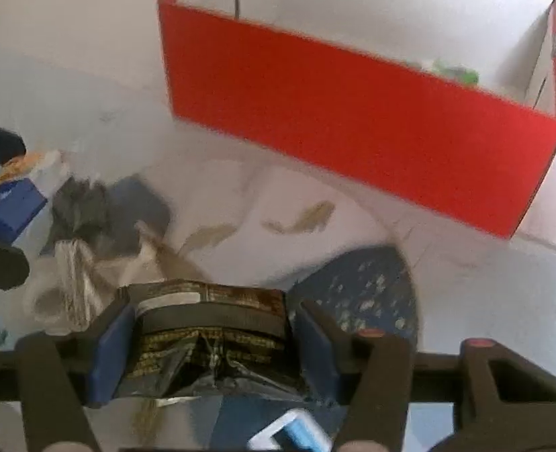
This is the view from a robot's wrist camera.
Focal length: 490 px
Prompt: What is the direct line distance between the red box located at (363, 112) and the dark snack packet located at (209, 334)? I need it in inches.
Response: 8.4 inches

Prompt: Depth comparison between the dark snack packet located at (209, 334) and the red box located at (363, 112): which is farther?
Response: The red box

Prompt: Find the distance between pixel (260, 266) and the camera. I need it in inches.
Response: 12.4 inches

Prompt: Measure the straight-line distance from pixel (260, 266) to pixel (491, 136). I need it in inches.
Response: 6.4 inches

Prompt: Could you check which is nearer to the camera, pixel (430, 3) or pixel (457, 76)?
Response: Pixel (457, 76)

Prompt: Can you measure pixel (430, 3) to pixel (187, 324)? I need it in inches.
Response: 16.5 inches

